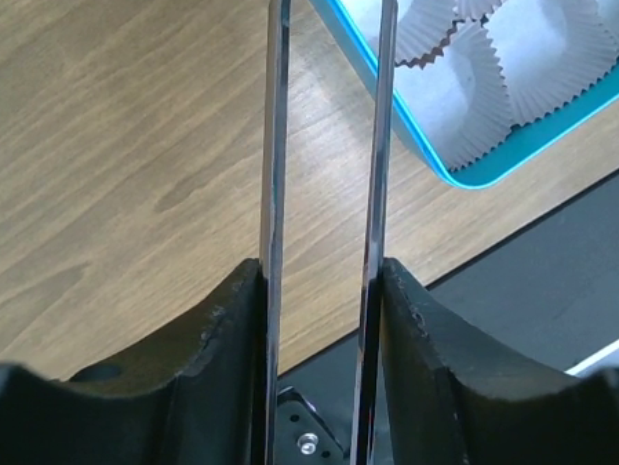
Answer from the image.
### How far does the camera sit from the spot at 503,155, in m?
About 0.270 meters.

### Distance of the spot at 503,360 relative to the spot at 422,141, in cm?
About 17.7 centimeters.

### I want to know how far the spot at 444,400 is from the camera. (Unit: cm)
About 6.6 centimeters.

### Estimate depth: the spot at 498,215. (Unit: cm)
About 33.1 centimeters.

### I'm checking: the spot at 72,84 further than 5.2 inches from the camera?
Yep.

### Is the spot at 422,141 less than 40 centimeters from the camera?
Yep.

